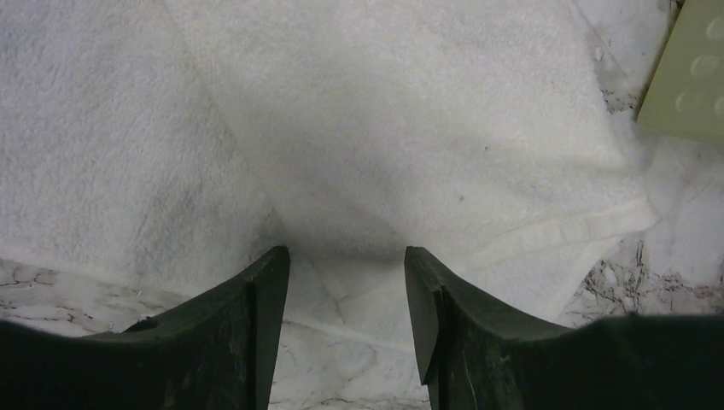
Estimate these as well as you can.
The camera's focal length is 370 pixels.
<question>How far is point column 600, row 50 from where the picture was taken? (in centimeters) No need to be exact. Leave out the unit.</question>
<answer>17</answer>
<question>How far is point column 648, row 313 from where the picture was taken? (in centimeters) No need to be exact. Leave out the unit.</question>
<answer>26</answer>
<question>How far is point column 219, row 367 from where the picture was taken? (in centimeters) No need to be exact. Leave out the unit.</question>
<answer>7</answer>
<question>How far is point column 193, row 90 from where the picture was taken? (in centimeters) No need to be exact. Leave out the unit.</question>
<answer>12</answer>
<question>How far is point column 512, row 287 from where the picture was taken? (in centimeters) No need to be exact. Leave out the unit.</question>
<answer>21</answer>
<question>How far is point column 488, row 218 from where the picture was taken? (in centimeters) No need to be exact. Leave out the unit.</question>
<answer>18</answer>
